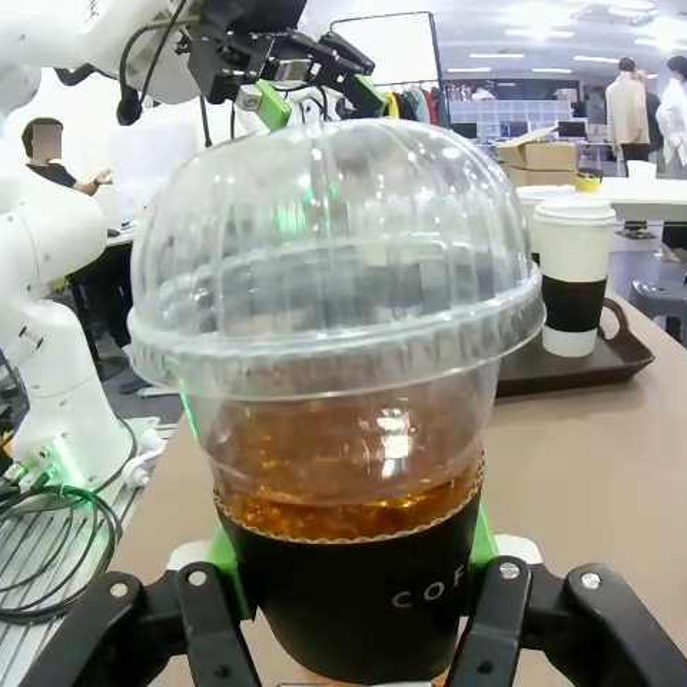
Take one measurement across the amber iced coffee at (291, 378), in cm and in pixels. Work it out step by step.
Physical size ~ 6.6 cm
Edge pixels: (134, 336), (482, 430)
Size in the image = sqrt((482 - 134)**2 + (430 - 336)**2) = 360 px
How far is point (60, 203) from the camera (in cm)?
57.1
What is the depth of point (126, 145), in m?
2.06
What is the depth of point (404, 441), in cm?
8.9
